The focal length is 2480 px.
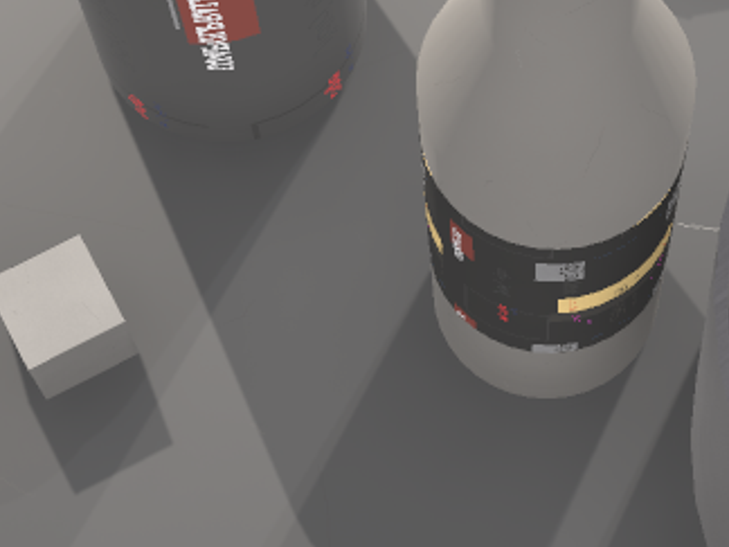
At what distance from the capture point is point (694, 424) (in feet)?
2.049

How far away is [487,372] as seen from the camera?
2.108 feet

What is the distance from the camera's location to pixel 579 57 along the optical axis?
0.480 metres

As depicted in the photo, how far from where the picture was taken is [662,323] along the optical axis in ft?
2.145

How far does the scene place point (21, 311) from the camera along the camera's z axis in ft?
2.087

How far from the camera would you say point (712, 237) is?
661mm

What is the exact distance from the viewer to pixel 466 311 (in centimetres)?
60.7
